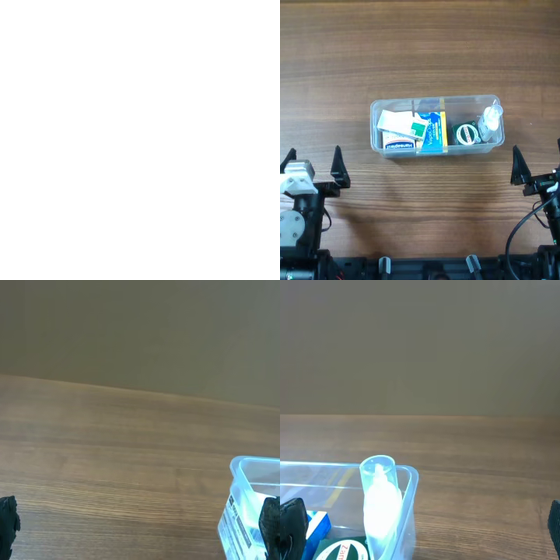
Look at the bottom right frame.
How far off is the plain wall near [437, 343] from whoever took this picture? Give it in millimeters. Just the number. 560
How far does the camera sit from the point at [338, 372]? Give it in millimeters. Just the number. 655
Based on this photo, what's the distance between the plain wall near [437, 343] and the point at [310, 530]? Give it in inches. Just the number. 16.9
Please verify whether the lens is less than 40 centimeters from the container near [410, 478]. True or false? true
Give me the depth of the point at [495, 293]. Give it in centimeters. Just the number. 48.5
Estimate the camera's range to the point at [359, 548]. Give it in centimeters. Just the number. 27.0
